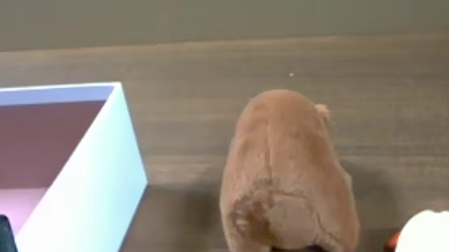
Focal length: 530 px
The brown plush toy has a depth from the camera of 299 millimetres.
The span of the brown plush toy from edge to edge is 72 millimetres.
